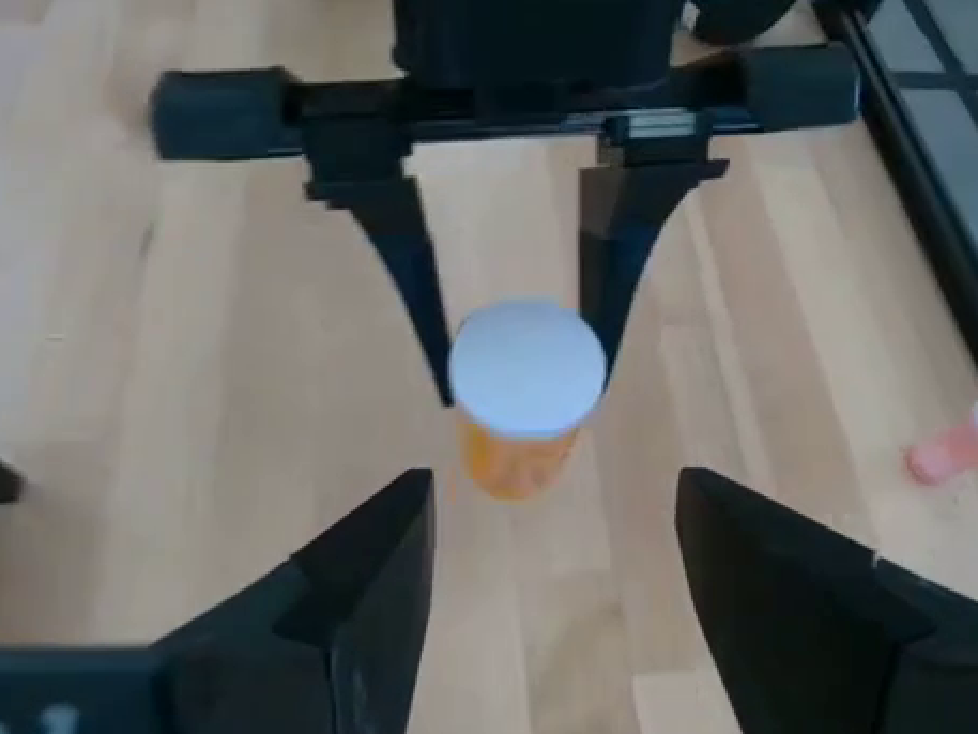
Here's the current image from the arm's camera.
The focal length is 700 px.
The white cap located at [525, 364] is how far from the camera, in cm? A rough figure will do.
20 cm.
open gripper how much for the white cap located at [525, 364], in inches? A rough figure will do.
2 in.
